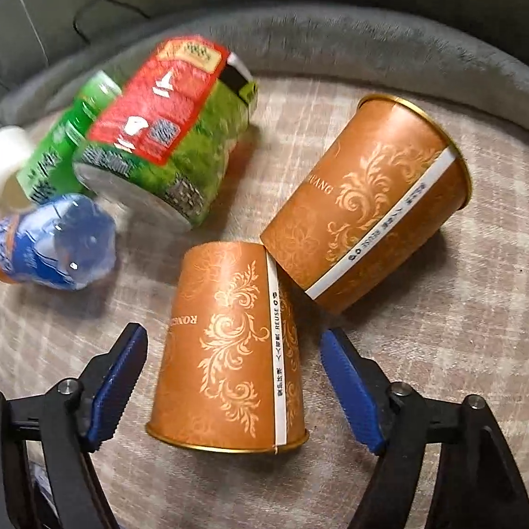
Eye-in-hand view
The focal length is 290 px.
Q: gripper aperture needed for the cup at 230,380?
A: 54 mm.
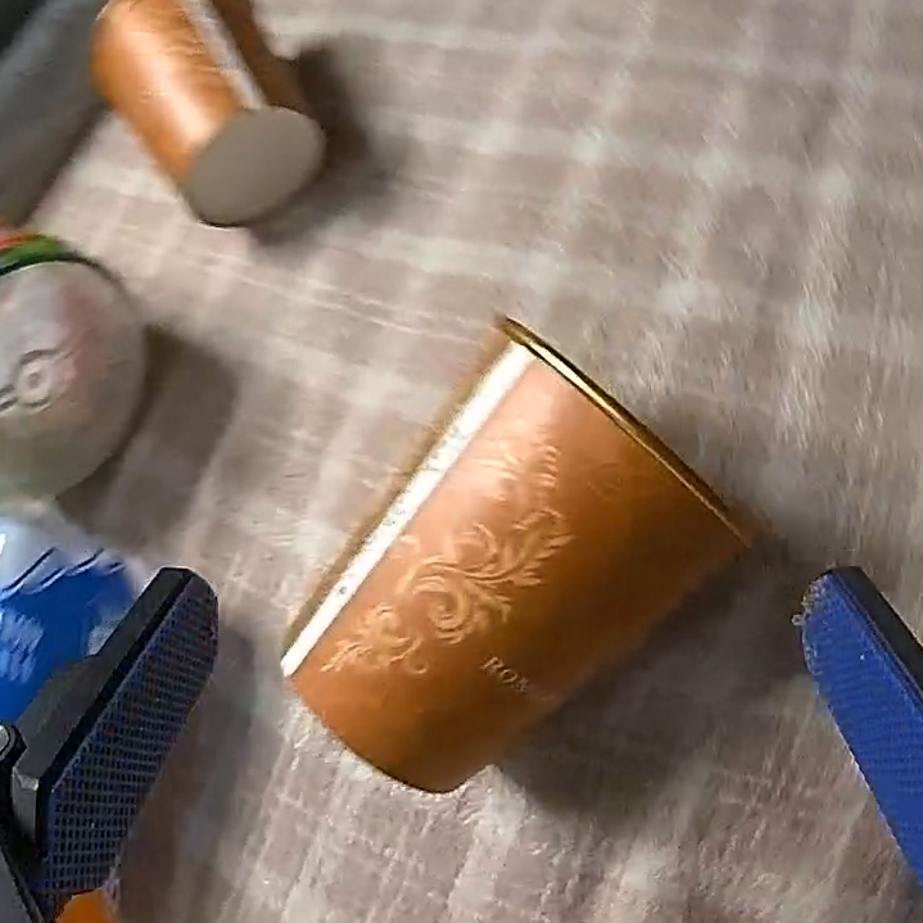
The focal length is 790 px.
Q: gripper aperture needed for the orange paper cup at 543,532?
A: 51 mm.
